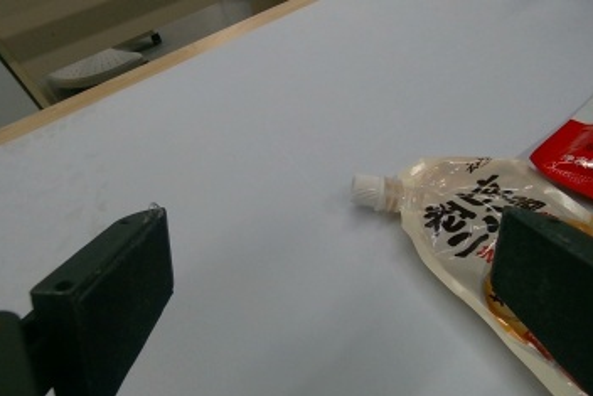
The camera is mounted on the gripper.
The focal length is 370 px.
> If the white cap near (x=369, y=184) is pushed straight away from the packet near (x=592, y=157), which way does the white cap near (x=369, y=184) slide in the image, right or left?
left
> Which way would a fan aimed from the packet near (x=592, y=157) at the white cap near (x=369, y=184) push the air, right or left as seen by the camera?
left
